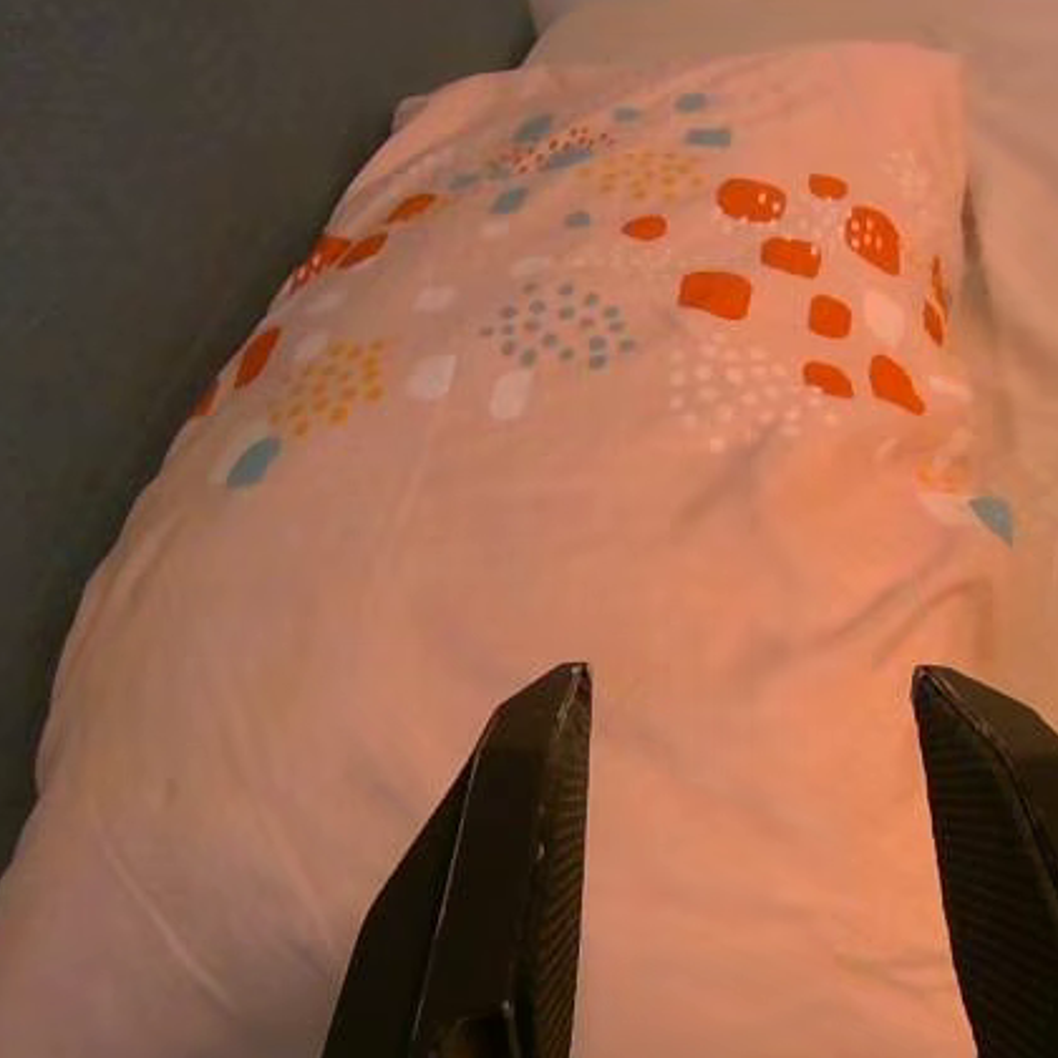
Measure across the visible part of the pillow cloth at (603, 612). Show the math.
Physical size ≈ 33.7 cm
Edge pixels: (82, 614), (987, 611)
Apparent size = √((987 − 82)² + (614 − 611)²) = 905 px
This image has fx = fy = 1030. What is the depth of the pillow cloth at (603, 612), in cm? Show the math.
Depth = focal length × physical size ÷ apparent size = 1030 × 33.7 ÷ 905 = 38.4 cm
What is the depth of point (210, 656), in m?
0.350
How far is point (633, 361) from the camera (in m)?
0.392
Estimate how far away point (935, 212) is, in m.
0.539
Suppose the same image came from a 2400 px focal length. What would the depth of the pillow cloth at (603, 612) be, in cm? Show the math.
Depth = focal length × physical size ÷ apparent size = 2400 × 33.7 ÷ 905 = 89.4 cm
